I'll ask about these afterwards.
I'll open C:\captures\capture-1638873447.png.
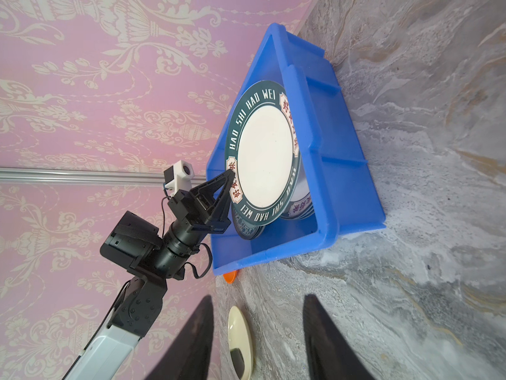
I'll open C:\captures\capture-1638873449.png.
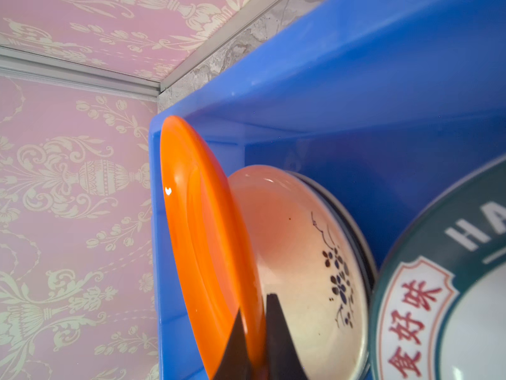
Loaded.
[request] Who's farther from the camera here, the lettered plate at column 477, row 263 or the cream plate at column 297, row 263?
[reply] The cream plate.
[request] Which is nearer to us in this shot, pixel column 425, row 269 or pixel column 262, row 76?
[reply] Pixel column 262, row 76.
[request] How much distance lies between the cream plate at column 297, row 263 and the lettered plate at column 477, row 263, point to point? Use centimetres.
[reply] 9.5 centimeters.
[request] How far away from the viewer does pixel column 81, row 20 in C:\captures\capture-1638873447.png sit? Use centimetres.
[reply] 34.0 centimeters.
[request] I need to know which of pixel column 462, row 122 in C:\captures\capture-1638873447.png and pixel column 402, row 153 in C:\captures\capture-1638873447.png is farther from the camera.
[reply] Pixel column 402, row 153 in C:\captures\capture-1638873447.png.
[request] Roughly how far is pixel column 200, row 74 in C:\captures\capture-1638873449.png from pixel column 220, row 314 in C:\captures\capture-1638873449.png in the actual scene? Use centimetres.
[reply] 29.6 centimeters.
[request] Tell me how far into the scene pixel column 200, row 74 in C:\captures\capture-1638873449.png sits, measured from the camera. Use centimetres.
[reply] 31.5 centimeters.
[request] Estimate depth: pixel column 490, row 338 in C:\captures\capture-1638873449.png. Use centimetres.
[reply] 8.5 centimeters.
